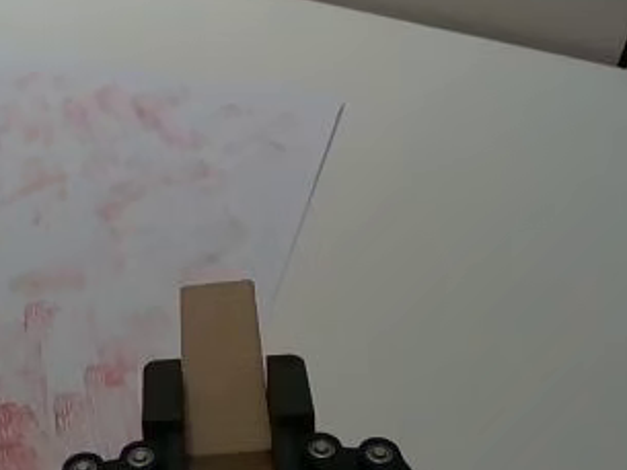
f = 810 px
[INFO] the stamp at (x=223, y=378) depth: 173 mm
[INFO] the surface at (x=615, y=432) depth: 275 mm
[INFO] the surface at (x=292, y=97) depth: 390 mm
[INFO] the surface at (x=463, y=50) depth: 430 mm
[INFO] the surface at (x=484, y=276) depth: 317 mm
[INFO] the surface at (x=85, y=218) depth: 320 mm
